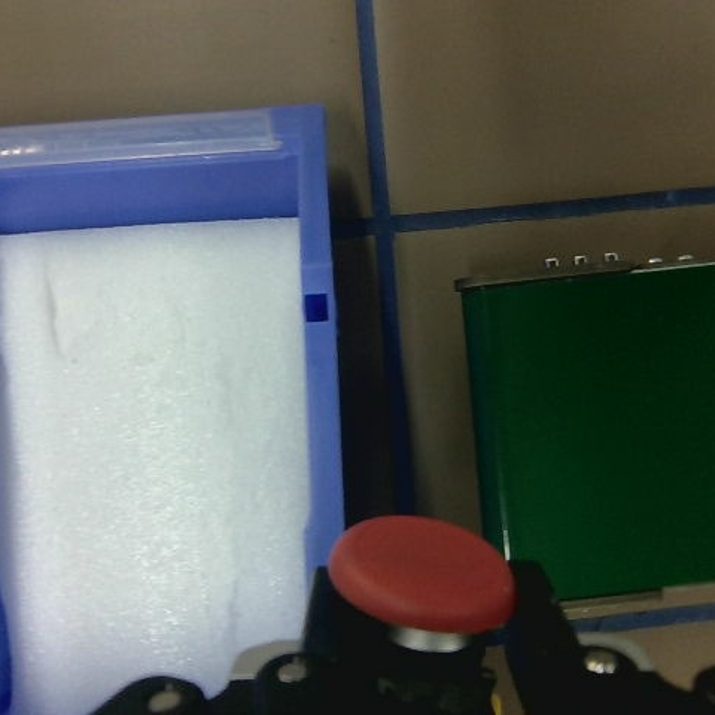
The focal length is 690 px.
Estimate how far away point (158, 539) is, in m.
0.35
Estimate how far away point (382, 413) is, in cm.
39.0
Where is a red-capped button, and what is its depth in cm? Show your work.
Location: (417, 572)
Edge pixels: (331, 558), (515, 589)
Span in the image = √((515 − 331)² + (589 − 558)²) = 187 px
Physical span ≈ 3.9 cm
Depth = focal length × physical span / span in the image = 690 × 3.9 / 187 = 14.4 cm
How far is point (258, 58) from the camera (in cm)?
38.8
